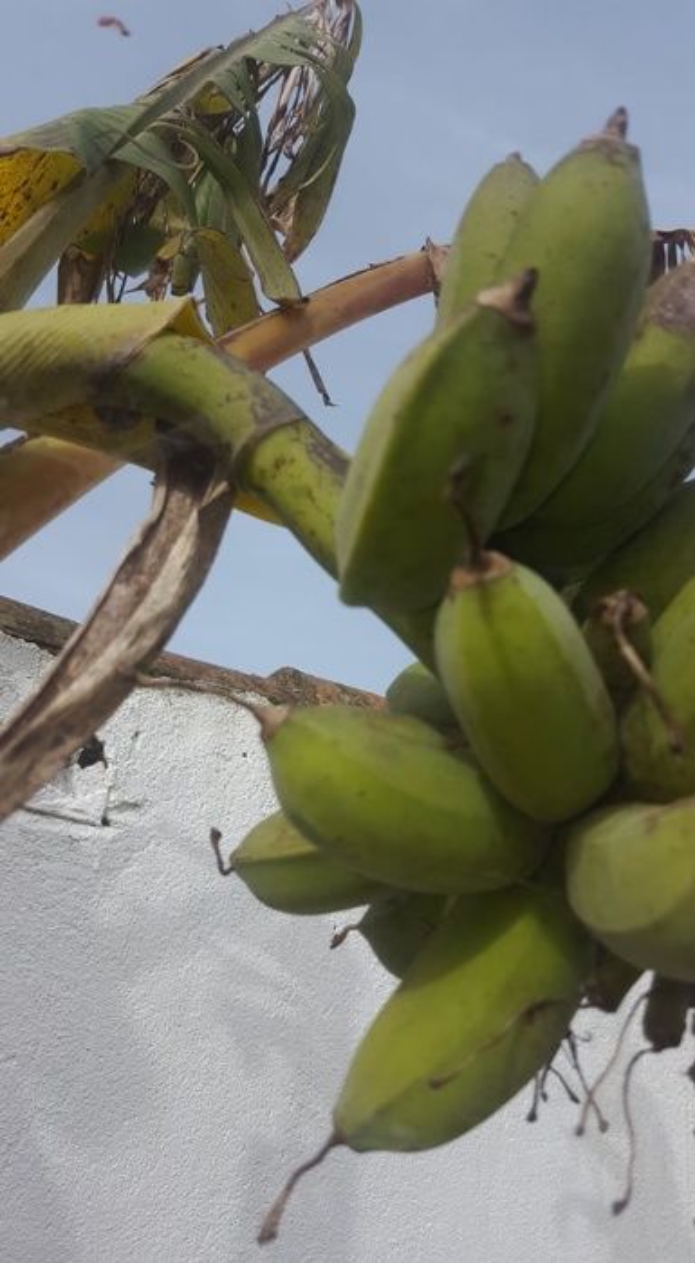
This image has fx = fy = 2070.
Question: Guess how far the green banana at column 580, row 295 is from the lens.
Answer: 62.6 centimeters.

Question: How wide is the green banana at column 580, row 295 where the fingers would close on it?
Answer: 4.3 centimeters.

